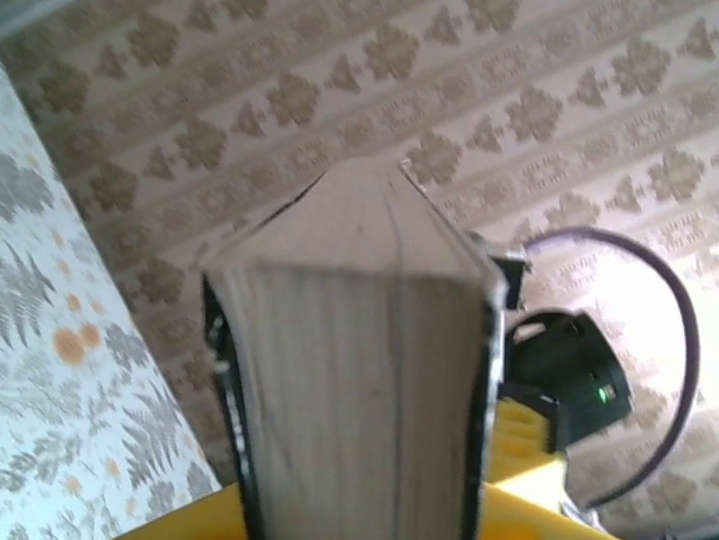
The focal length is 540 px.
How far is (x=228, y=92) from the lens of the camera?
2.301 feet

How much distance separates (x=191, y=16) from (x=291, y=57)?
13.7cm

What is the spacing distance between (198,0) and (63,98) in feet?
0.73

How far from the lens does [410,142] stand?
0.70 metres

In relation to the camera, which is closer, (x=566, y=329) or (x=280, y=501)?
(x=280, y=501)

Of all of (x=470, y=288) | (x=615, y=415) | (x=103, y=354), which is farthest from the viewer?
(x=103, y=354)

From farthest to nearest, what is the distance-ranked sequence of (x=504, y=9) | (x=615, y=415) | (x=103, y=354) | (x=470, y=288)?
(x=504, y=9) > (x=103, y=354) > (x=615, y=415) > (x=470, y=288)

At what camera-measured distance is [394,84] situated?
690mm

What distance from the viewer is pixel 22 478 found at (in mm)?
426

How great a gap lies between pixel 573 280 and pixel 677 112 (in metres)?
0.24

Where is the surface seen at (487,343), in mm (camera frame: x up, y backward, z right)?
(-7, -52, 12)

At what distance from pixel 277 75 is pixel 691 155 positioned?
53.3 centimetres

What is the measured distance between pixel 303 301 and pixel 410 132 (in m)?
0.68

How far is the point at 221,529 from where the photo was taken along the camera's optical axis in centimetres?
7.1

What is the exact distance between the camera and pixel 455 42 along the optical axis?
26.72 inches

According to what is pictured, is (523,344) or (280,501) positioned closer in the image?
(280,501)

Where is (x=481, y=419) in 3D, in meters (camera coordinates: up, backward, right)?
(-0.015, -0.053, 0.012)

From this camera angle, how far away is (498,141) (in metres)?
0.70

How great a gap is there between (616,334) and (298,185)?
473 mm

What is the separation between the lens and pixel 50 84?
71.3 cm

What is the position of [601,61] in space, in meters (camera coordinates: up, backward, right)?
(0.255, -0.676, 0.297)

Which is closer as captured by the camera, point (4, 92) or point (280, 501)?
point (280, 501)

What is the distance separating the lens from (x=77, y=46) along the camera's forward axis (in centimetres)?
70.3
